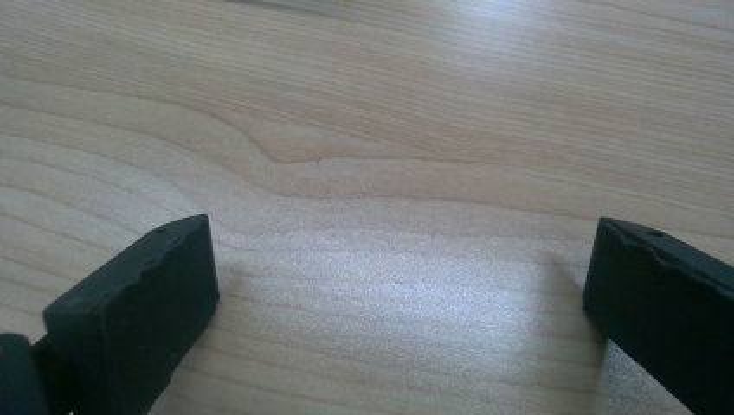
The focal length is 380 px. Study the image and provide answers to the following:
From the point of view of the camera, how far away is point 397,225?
0.349 feet

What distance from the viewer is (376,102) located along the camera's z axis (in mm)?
126

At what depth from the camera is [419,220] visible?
107 mm

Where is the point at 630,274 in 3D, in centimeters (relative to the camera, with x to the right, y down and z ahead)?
(5.1, 1.3, 7.2)

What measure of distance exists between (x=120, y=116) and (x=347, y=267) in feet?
0.299

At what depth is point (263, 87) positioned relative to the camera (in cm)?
12.9

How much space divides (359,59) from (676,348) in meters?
0.119

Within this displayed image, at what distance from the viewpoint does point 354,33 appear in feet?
0.463

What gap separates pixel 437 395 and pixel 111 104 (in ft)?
0.439

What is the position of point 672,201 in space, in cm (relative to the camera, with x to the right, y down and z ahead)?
(9.1, -0.2, 11.1)

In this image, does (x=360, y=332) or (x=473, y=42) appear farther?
(x=473, y=42)

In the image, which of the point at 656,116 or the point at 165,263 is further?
the point at 656,116

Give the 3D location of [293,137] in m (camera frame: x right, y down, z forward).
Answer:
(-0.023, -0.022, 0.120)

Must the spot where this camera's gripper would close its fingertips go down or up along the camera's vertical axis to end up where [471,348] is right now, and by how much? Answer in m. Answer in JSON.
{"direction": "down", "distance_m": 0.028}

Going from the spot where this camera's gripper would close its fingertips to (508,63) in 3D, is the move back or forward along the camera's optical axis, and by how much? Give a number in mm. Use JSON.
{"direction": "forward", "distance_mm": 22}

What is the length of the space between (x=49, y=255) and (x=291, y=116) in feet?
0.257

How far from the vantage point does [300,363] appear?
9.0cm

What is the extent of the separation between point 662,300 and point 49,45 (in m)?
0.198

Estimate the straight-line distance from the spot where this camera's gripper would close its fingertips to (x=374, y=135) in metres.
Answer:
0.031

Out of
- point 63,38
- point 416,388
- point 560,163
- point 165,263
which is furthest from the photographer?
point 63,38

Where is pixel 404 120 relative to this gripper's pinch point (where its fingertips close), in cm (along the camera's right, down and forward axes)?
(0.4, -3.5, 1.1)

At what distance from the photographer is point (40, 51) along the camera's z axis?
136 millimetres

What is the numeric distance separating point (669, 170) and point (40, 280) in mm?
183

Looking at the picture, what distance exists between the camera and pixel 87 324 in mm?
51

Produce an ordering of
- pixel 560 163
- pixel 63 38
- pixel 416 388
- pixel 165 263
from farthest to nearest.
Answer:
pixel 63 38, pixel 560 163, pixel 416 388, pixel 165 263

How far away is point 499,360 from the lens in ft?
0.299
